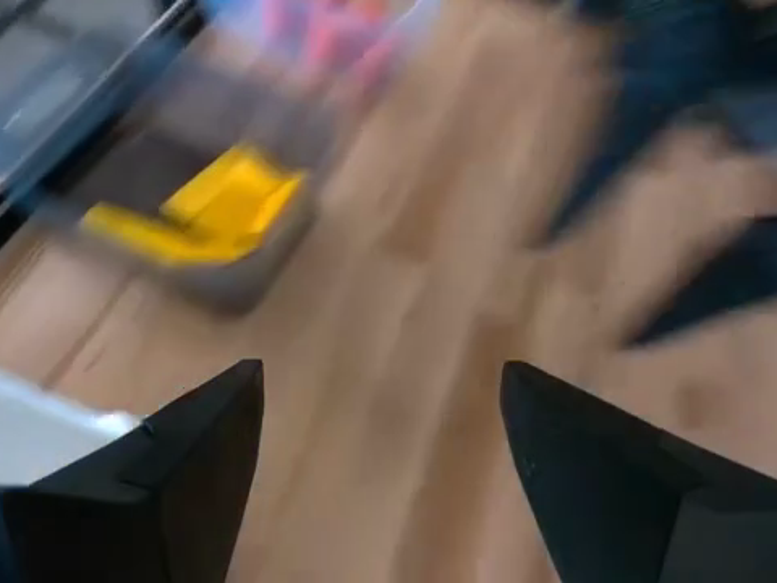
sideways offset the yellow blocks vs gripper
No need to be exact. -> Left by 106 millimeters
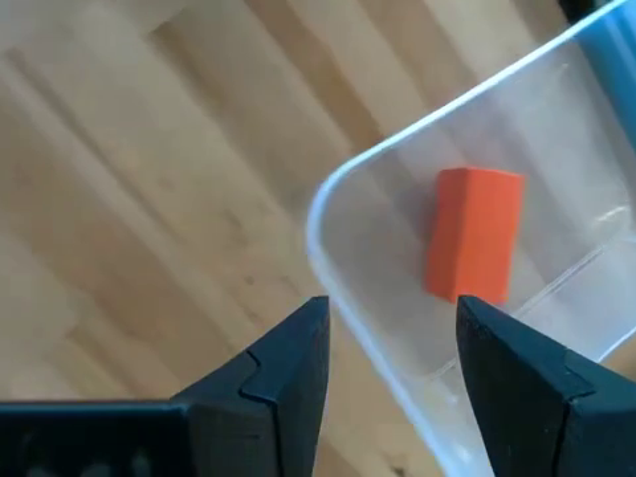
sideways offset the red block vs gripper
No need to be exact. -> Right by 42 millimeters
